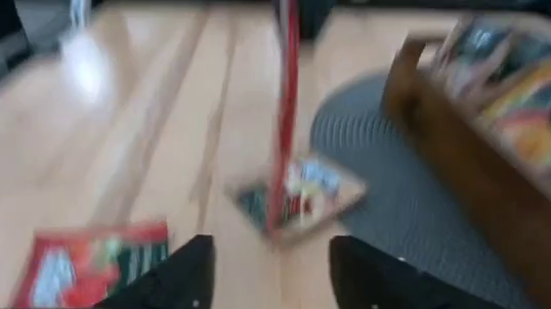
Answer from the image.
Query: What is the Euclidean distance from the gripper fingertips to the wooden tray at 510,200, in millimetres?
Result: 154 millimetres.
